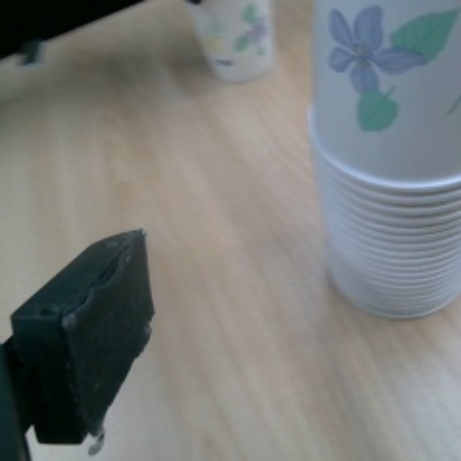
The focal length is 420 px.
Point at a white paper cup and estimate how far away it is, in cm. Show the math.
Position in the image: (231, 22)
Edges: (200, 41), (273, 41)
Span in the image = 273 - 200 = 73 px
Actual span ≈ 5.6 cm
Distance = focal length * actual span / span in the image = 420 * 5.6 / 73 = 32.2 cm
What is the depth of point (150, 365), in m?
0.215
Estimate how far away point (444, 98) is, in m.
0.105
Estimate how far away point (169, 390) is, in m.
0.206
